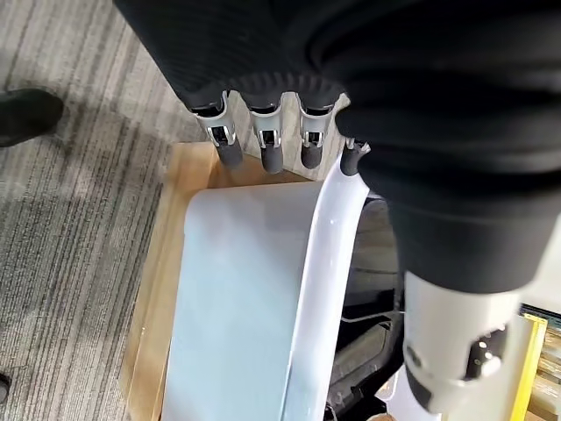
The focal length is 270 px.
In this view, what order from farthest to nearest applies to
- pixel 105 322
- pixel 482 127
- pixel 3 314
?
1. pixel 105 322
2. pixel 3 314
3. pixel 482 127

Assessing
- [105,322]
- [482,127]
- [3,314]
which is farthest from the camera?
[105,322]

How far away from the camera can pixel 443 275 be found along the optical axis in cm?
6.0

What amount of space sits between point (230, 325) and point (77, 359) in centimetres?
41.0

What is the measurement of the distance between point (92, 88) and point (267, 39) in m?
0.52

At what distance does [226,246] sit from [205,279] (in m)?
0.06

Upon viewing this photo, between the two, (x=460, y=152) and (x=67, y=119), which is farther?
(x=67, y=119)

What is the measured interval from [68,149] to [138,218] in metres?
0.14

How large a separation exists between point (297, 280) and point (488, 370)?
12.0cm

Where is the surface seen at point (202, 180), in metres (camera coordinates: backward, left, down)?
(-0.391, 0.119, -0.066)

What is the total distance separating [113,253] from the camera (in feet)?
1.57

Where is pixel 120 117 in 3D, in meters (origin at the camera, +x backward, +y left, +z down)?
(-0.463, 0.279, -0.182)

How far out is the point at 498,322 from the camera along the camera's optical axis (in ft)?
0.20

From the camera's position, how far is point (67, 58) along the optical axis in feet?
1.37

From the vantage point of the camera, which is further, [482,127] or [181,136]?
[181,136]

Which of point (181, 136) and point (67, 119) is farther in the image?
point (181, 136)

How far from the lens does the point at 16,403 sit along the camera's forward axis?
42.9 centimetres

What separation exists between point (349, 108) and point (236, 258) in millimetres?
200

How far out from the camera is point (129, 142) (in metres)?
0.47

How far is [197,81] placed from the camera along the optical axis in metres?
0.08

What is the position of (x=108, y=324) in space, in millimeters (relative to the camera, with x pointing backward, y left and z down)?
(-490, 317, 174)

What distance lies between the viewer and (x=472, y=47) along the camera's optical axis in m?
0.04

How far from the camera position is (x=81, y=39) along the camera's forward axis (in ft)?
1.38
